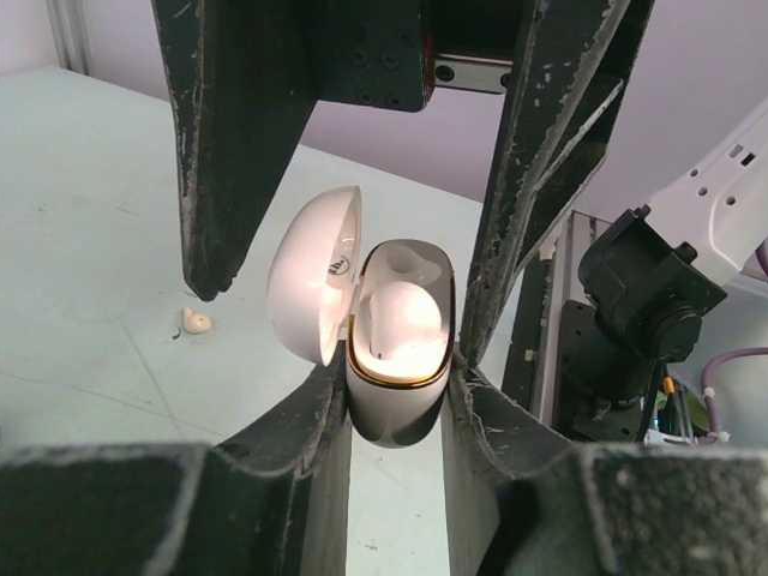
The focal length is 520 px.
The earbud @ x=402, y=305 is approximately 1.4 cm in width.
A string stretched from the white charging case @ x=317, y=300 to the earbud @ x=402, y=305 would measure 1.7 cm.
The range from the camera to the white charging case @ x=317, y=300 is 9.7 cm.
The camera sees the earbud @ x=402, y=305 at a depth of 10.3 cm.
